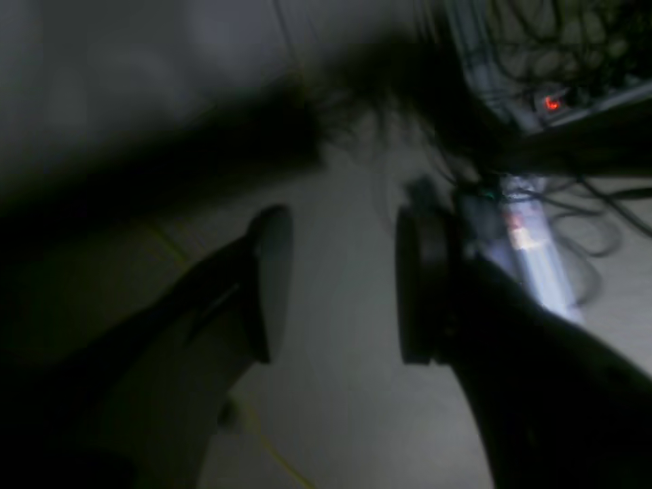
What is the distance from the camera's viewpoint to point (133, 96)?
0.14m

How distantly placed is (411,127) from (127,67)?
0.10 m

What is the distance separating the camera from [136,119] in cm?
14.4

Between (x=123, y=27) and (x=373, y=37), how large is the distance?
0.09 meters

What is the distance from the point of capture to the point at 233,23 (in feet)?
0.42

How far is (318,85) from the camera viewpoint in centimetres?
12.9

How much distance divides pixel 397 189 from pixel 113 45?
11.1 centimetres

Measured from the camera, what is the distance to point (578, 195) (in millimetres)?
121

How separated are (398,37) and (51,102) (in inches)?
5.00

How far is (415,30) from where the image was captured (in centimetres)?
11.8

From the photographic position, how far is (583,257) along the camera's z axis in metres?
0.12

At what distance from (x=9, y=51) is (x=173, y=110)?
2.20 inches

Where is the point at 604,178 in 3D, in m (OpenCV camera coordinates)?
(0.095, -0.022, 0.118)

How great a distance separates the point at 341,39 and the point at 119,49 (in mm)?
77

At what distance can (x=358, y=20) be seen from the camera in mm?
121

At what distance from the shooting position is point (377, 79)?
0.12m

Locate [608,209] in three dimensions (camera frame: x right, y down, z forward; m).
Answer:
(0.098, -0.012, 0.120)

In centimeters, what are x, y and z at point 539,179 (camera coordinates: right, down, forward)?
(7.4, -2.3, 12.3)
